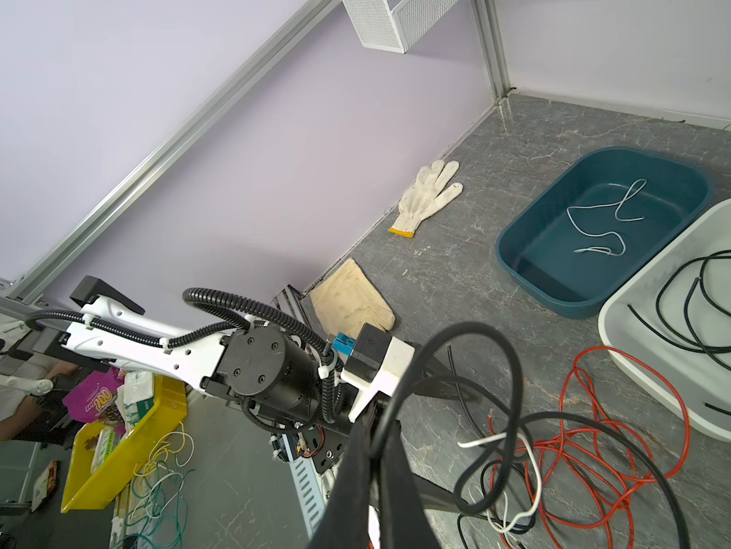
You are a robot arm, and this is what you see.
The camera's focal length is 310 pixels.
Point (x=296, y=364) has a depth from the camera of 28.4 cm.
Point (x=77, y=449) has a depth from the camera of 77.8 cm.
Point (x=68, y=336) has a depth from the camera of 36.3 cm.
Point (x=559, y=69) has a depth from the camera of 62.5 cm.
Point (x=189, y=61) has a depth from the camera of 49.4 cm.
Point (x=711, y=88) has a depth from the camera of 44.5 cm.
